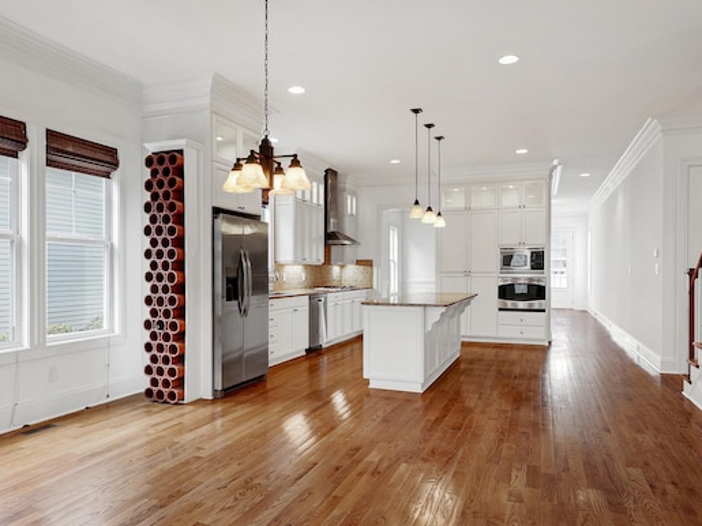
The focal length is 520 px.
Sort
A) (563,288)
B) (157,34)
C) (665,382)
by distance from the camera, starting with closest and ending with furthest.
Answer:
(157,34)
(665,382)
(563,288)

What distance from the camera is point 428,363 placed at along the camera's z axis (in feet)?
16.9

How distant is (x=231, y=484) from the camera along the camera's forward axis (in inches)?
111

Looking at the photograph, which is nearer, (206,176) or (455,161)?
(206,176)

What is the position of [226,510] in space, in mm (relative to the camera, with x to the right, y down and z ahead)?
(-613, 1223, 2524)

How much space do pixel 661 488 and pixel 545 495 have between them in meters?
0.67

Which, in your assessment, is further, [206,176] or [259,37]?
[206,176]

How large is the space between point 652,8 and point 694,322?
115 inches

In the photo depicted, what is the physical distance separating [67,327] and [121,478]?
6.23ft

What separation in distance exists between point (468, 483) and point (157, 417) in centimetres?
254

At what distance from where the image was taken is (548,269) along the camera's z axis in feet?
26.8

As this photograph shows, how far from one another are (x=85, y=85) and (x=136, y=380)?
271 cm

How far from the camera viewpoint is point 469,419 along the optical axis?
4.13 metres

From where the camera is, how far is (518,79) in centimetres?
466

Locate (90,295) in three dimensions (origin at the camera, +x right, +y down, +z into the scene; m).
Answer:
(-2.30, 0.28, 4.52)

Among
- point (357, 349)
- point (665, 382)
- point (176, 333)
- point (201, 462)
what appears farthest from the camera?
point (357, 349)

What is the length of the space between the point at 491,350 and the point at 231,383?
4.22 m

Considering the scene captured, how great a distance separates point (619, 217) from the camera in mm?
8784

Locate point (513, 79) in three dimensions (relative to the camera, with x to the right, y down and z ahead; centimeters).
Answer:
(145, -164, 466)

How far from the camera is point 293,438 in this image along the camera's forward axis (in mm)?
3627

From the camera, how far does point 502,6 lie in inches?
134

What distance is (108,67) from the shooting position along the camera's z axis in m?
4.43

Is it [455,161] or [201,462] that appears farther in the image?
[455,161]
